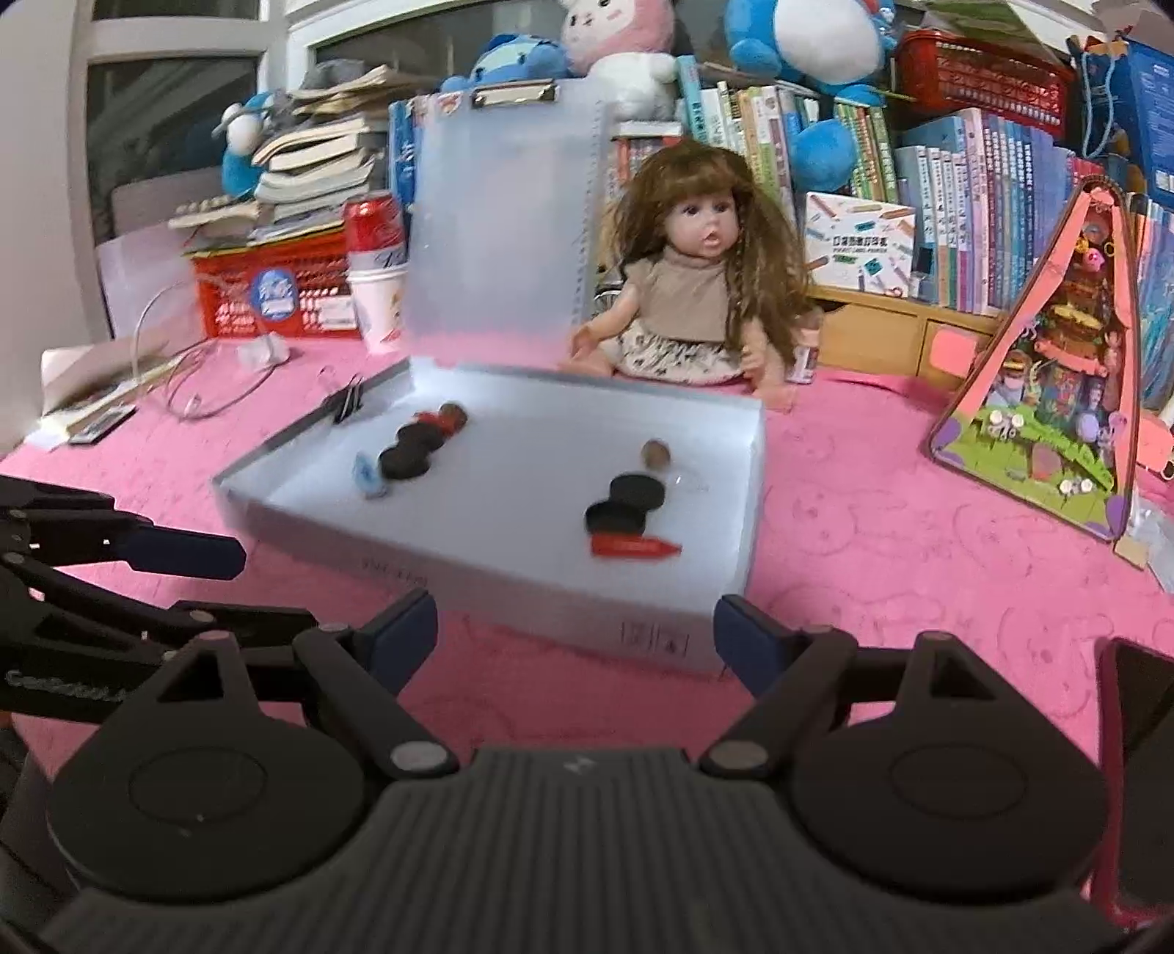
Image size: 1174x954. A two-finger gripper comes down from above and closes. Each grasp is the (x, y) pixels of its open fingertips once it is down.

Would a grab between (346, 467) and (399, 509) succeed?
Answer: Yes

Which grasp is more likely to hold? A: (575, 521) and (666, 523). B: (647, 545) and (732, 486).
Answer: A

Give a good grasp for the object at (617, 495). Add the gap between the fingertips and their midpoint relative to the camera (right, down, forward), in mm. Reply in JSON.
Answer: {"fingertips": [[581, 561], [668, 487]], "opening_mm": 89, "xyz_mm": [27, 30, 307]}

